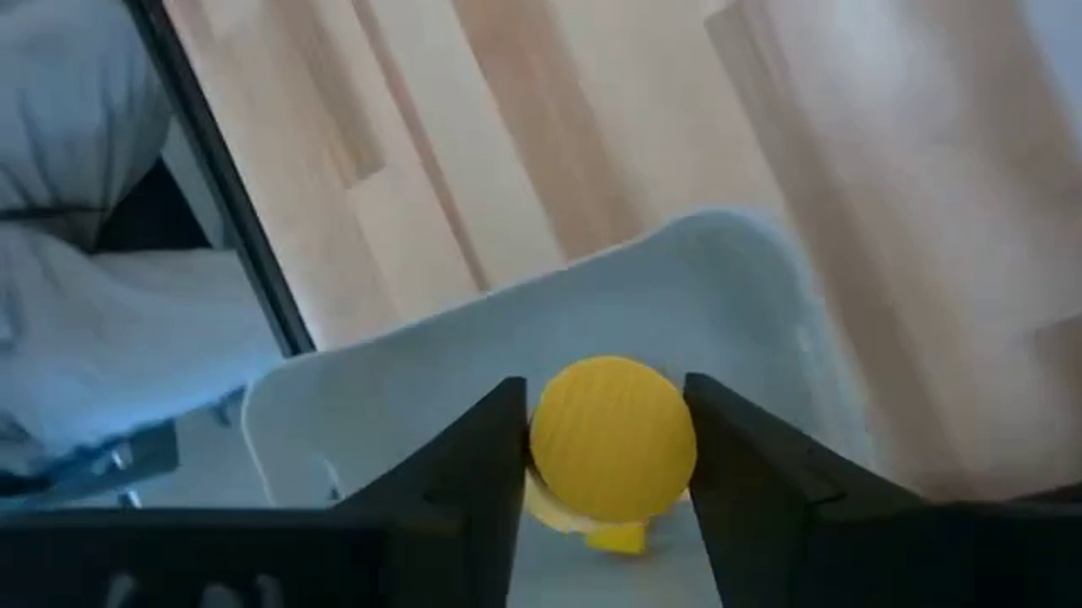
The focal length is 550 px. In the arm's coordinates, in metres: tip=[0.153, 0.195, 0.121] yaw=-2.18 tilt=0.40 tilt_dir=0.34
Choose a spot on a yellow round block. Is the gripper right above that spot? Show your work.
Yellow round block: pixel (612, 434)
Spot straight below the gripper: (601, 402)
Gap right in the image ~ 0.007 m
Gap up in the image ~ 0.001 m
Image right, in the arm's axes = (cos(yaw), sin(yaw)) = (cos(-2.18), sin(-2.18)) = (-0.572, -0.820)
Image up, in the arm's axes = (-sin(yaw), cos(yaw)) = (0.820, -0.572)
Move = gap right * image right + gap up * image up = 0.007 * (-0.572, -0.820) + 0.001 * (0.820, -0.572) = (-0.003, -0.006) m
New position = tip + move = (0.153, 0.195) + (-0.003, -0.006) = (0.150, 0.189) m
Length of the move = sqrt((-0.003)**2 + (-0.006)**2) = 0.007 m
Lined up (within 0.02 m)? 0.007 < 0.02, so yes
